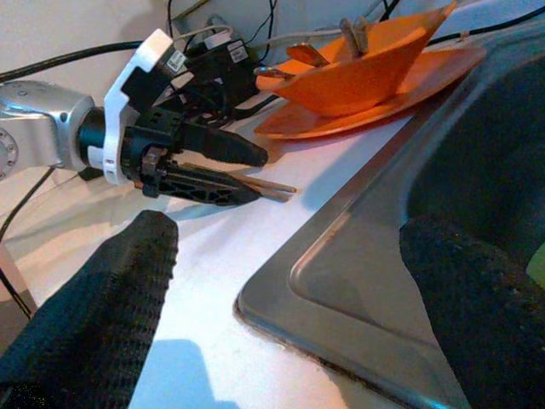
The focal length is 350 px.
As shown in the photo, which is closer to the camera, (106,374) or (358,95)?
(106,374)

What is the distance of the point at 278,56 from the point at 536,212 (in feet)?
1.627

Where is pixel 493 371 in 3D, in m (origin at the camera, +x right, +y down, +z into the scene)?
(0.042, 0.033, 0.065)

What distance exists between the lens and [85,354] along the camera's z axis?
57 mm

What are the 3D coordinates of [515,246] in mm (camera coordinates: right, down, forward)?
(241, 45, 338)

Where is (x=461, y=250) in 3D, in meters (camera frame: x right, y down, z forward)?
(0.041, 0.011, 0.074)

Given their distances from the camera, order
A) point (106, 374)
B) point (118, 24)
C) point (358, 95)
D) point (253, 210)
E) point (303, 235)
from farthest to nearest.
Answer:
point (118, 24) > point (358, 95) > point (253, 210) > point (303, 235) > point (106, 374)

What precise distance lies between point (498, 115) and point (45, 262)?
466 millimetres

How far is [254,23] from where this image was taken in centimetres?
66.3

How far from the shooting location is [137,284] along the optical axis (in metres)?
0.073

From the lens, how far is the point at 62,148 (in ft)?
0.873

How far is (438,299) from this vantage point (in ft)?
0.272

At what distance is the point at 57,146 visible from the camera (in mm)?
266

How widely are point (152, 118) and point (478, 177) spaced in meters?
0.275

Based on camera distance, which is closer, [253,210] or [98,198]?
[253,210]

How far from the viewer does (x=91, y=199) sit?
0.488 meters

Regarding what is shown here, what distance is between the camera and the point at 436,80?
0.316 meters

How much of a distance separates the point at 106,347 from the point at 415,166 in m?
0.214

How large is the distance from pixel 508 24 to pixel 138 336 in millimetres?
517

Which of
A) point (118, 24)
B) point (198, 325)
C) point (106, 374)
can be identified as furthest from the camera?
point (118, 24)

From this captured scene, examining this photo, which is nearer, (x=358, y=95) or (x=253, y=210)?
(x=253, y=210)

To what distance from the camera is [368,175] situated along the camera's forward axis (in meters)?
0.236
